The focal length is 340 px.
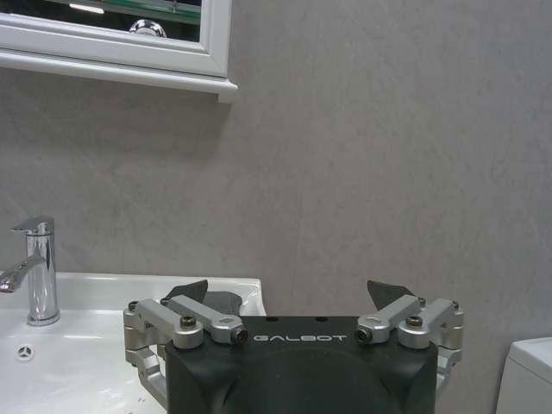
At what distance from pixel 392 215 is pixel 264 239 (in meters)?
0.30

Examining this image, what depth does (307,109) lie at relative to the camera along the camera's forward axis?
70.6cm

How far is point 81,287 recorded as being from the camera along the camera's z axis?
65.3 cm

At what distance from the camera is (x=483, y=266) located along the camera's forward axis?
0.83 metres

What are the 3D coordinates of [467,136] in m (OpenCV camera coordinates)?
(0.458, -0.169, 0.778)

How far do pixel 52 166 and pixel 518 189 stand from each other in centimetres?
104.1

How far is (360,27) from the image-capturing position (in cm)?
70.0

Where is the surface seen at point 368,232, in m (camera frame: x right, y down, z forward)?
(0.223, 0.053, 0.770)

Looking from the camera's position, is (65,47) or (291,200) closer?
(65,47)

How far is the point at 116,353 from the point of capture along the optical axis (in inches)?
22.64

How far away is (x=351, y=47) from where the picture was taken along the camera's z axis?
0.70m

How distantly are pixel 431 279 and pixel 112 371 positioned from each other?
71.1cm

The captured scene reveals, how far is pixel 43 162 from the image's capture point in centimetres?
63.1

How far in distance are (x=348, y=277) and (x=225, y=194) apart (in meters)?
0.34

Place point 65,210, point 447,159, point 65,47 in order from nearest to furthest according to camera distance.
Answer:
point 65,47 → point 65,210 → point 447,159

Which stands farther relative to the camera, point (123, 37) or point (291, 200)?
point (291, 200)

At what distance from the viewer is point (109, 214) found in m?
0.67

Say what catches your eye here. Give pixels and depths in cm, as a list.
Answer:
- towel [226,302]: 64.2 cm
- faucet [34,272]: 57.5 cm
